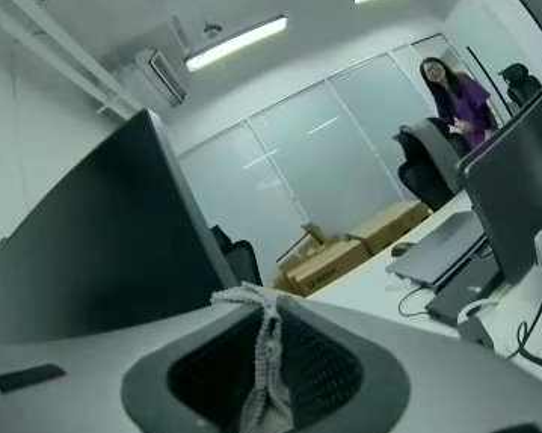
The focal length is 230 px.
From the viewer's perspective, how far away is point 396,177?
2.668 m

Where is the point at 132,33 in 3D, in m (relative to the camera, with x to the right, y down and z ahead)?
(-1.581, -2.008, 1.842)

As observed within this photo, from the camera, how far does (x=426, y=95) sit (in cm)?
267.2

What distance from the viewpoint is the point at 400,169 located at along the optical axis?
3.400 feet

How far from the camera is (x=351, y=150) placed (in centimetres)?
269.4

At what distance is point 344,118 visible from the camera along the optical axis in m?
2.702

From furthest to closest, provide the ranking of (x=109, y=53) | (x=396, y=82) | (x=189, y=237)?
(x=396, y=82)
(x=109, y=53)
(x=189, y=237)

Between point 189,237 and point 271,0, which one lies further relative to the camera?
point 271,0

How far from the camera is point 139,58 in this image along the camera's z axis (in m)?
1.875

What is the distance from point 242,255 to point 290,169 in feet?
5.304

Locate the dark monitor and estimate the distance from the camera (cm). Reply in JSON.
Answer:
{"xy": [92, 242], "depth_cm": 11.5}

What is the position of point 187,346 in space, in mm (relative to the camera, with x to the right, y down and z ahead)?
(-28, 44, 71)

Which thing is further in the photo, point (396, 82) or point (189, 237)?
point (396, 82)

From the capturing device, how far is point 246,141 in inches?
108.00

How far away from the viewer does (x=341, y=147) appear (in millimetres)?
2699

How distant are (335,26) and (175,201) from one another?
4.016 metres

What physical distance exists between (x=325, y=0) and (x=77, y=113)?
3.885 meters

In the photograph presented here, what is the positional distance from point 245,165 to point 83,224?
2709 mm

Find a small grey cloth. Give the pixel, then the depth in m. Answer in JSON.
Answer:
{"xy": [264, 371], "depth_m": 0.101}

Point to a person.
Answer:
[453,100]
